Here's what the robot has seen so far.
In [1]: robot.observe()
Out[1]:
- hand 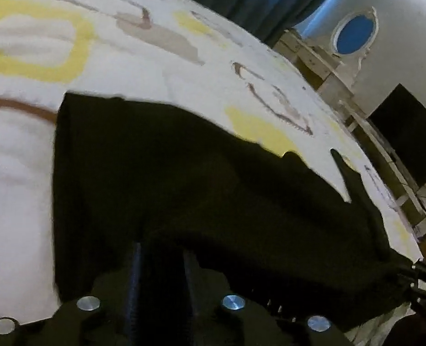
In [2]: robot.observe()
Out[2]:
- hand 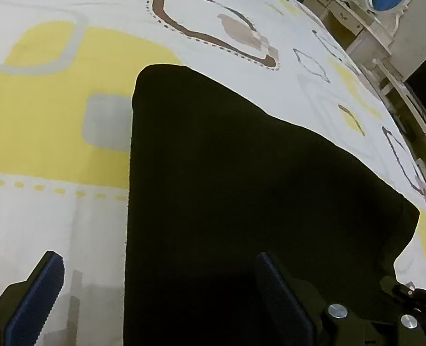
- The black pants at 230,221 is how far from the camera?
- Roughly 0.156 meters
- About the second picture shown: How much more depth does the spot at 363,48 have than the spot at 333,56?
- Roughly 1.064 meters
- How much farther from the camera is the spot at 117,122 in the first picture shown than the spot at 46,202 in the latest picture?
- 0.050 meters
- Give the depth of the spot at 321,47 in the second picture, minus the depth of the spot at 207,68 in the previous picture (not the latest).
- 0.354 meters
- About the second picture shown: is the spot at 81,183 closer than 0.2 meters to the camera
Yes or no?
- Yes
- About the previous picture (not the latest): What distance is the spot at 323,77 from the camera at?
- Roughly 2.495 meters
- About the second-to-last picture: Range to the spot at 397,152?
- Roughly 1.942 meters
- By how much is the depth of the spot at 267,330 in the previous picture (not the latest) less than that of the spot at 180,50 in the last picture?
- 0.251 meters
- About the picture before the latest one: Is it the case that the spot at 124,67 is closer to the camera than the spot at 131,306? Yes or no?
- No
